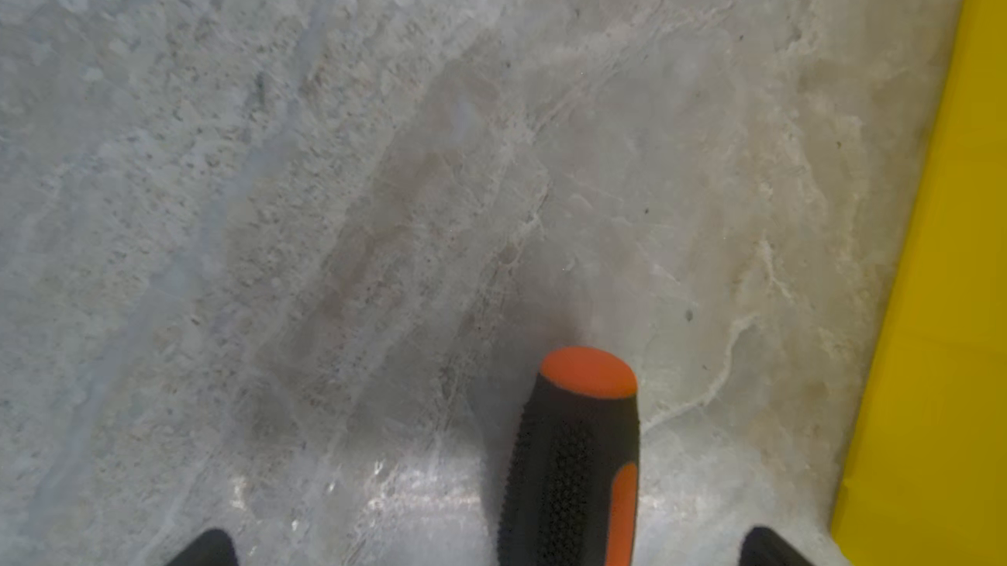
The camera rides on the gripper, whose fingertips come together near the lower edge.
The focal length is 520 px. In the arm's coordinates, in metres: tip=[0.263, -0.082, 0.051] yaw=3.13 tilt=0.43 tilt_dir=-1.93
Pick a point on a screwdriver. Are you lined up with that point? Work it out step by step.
Screwdriver: pixel (564, 506)
Spot straight below the gripper: (460, 452)
Gap right in the image ≈ 0.021 m
Gap up in the image ≈ -0.003 m
Image right, in the arm's axes = (cos(yaw), sin(yaw)) = (cos(3.13), sin(3.13)) = (-1.000, 0.012)
Image up, in the arm's axes = (-sin(yaw), cos(yaw)) = (-0.012, -1.000)
Move = gap right × image right + gap up × image up = 0.021 × (-1.000, 0.012) + (-0.003) × (-0.012, -1.000) = (-0.021, 0.003) m
Goal = tip + move = (0.263, -0.082) + (-0.021, 0.003) = (0.242, -0.079) m
Distance to move = √((-0.021)² + 0.003²) = 0.021 m
Lined up (within 0.02 m)? 0.021 ≥ 0.02, so no
